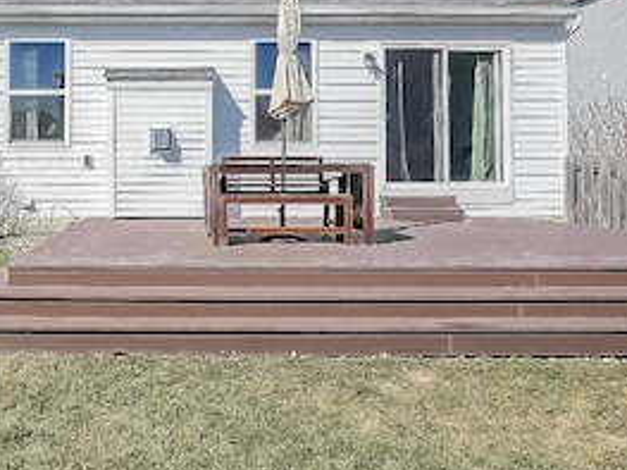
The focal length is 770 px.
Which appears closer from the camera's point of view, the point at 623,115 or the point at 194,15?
the point at 194,15

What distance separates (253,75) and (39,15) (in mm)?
3332

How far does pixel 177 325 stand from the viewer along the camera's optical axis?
533 centimetres

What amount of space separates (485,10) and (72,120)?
6337mm

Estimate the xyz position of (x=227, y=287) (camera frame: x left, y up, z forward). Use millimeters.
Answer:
(661, -390, 5830)

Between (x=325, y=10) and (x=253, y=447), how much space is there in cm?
858

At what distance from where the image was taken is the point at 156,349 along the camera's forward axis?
5.23m

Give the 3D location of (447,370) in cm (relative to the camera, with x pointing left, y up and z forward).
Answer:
(-80, -84, 522)

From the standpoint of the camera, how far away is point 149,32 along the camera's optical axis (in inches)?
435

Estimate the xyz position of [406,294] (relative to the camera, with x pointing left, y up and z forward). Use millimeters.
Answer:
(-631, -409, 5804)

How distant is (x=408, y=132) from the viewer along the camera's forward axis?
11.9 m

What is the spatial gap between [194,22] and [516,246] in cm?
587

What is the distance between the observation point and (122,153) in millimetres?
10925

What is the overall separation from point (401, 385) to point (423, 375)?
243mm

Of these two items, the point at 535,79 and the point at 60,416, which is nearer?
the point at 60,416

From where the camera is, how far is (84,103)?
10.9 meters

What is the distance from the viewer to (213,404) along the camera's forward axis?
441 centimetres

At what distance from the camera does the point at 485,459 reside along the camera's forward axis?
4028 mm

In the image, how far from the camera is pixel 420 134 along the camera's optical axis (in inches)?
471

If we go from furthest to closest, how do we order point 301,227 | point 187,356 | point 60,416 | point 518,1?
point 518,1 > point 301,227 > point 187,356 > point 60,416

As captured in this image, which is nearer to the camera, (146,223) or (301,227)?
(301,227)

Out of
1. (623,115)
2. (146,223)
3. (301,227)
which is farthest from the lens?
(623,115)

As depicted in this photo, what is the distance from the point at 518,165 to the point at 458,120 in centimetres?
111
